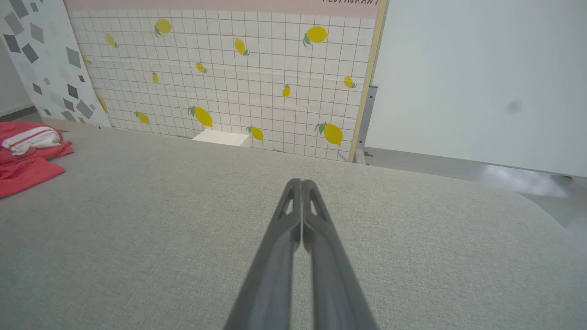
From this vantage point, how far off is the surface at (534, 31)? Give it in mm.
about 778 millimetres
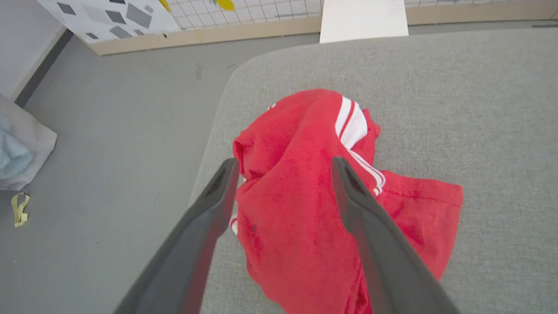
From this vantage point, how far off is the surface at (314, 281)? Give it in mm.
about 134 millimetres
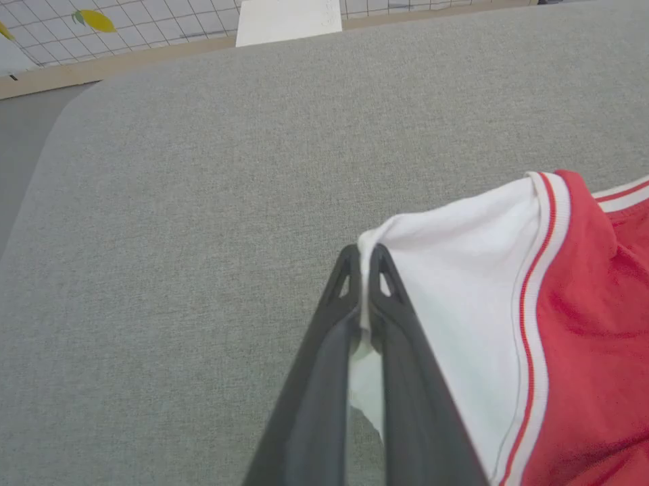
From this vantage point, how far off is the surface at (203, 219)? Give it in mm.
about 245 millimetres
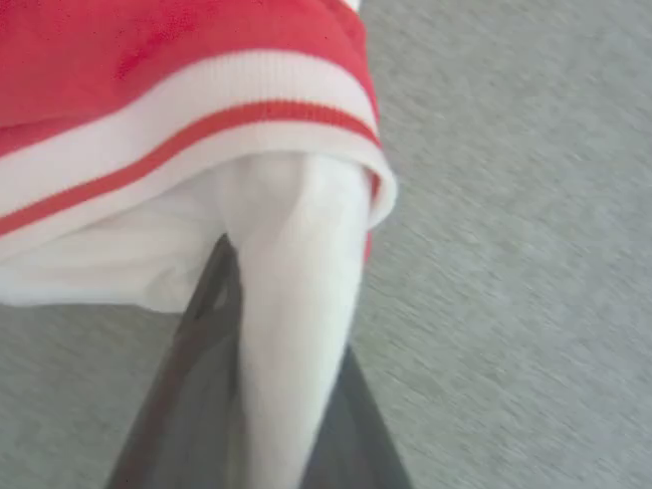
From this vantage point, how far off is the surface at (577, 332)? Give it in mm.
about 147 millimetres
